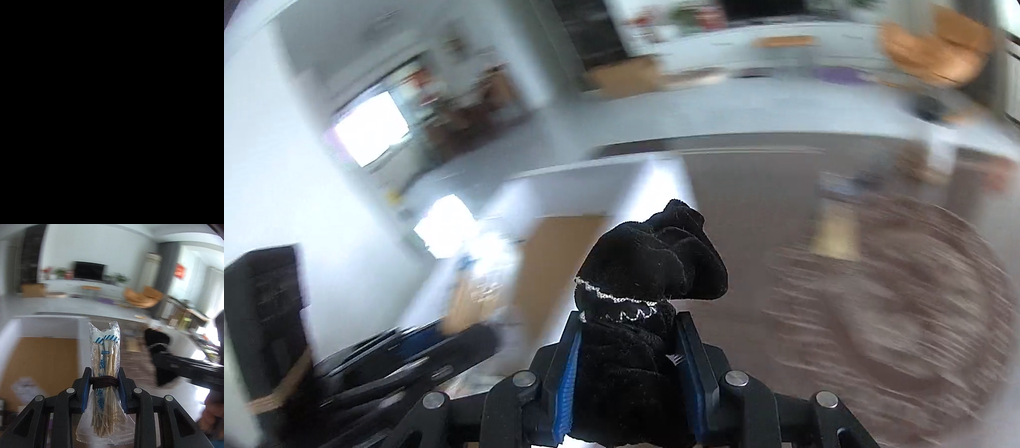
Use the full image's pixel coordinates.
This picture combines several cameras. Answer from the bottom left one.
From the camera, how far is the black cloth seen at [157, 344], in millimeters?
Around 158 millimeters.
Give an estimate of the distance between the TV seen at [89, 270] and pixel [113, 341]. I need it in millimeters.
Around 3073 millimeters.
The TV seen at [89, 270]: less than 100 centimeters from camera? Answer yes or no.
No.
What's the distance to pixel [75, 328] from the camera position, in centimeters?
Around 41.7 centimeters.
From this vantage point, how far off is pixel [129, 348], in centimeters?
Around 47.2 centimeters.
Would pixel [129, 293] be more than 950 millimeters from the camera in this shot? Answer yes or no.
Yes.
